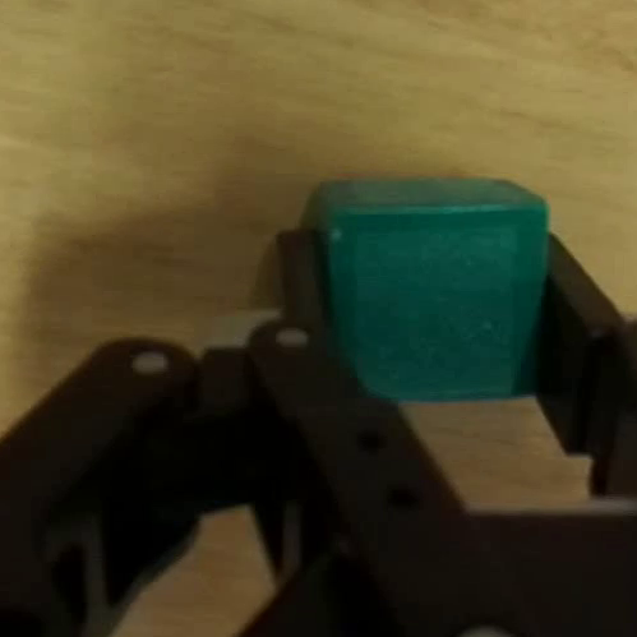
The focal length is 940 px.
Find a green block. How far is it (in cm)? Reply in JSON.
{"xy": [437, 301], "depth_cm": 14.7}
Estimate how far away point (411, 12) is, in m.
0.164
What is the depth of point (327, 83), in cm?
16.5
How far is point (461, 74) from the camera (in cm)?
16.7
